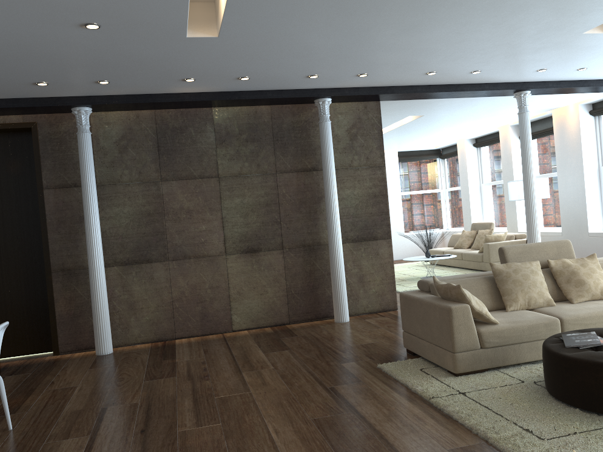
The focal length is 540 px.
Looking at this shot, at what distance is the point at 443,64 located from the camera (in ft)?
20.2

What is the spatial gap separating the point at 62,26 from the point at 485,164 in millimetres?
11311

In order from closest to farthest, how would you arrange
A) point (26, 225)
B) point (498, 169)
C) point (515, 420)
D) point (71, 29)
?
point (515, 420), point (71, 29), point (26, 225), point (498, 169)

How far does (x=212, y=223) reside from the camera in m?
6.87

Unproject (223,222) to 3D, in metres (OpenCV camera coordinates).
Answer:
(-1.00, -0.05, 6.90)

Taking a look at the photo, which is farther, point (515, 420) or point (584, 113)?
point (584, 113)

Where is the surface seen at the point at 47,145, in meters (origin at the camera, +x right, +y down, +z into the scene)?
(-3.04, -0.97, 6.42)

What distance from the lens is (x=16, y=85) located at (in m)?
5.48

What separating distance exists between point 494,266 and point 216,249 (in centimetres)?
342

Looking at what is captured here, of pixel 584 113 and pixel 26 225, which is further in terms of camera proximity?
pixel 584 113

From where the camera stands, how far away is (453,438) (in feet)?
10.6

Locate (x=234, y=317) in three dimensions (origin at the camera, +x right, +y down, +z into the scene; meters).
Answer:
(-0.86, 1.18, 6.93)

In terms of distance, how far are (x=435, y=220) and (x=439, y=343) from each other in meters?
11.2

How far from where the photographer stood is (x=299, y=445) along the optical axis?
331 centimetres

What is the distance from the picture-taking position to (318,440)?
11.0 ft

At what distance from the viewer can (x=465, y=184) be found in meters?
13.7

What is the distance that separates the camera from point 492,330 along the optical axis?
14.3 ft

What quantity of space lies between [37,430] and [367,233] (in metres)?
4.66

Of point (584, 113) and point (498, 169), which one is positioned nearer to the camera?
point (584, 113)

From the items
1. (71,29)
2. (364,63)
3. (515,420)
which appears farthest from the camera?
(364,63)

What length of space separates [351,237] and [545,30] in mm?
3370

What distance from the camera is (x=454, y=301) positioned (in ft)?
14.7

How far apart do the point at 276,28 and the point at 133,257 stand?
3.50 meters
